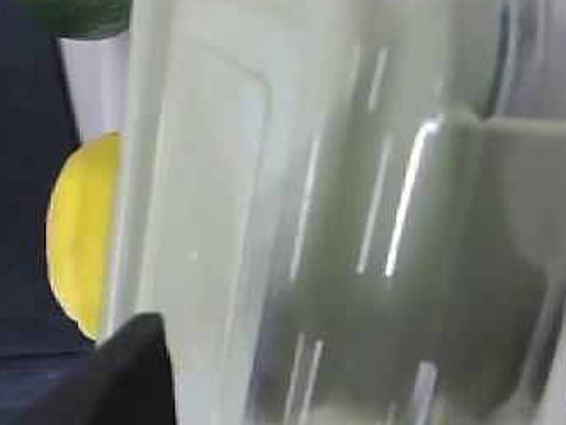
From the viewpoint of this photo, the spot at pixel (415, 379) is 4.2 inches away.
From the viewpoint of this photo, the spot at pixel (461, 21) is 3.7 inches away.
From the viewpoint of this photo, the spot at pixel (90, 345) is 14.3 inches away.
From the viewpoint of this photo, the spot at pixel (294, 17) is 4.5 inches away.
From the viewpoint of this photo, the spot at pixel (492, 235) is 4.1 inches away.
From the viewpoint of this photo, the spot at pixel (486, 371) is 4.4 inches away.
